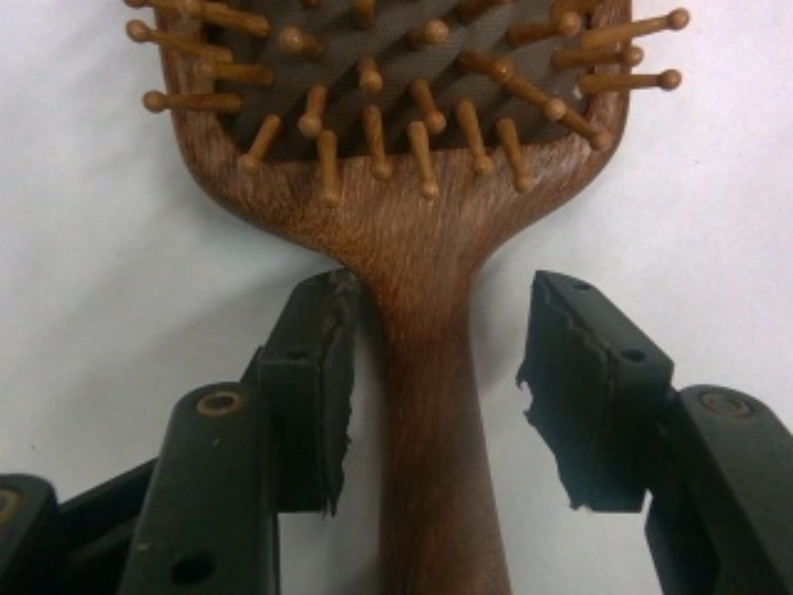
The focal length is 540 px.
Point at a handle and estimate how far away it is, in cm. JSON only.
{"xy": [439, 534], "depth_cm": 8.6}
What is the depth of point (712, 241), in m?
0.118
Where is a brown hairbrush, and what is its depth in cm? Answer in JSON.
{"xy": [345, 102], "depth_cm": 7.8}
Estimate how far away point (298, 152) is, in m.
0.080
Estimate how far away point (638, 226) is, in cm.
11.6
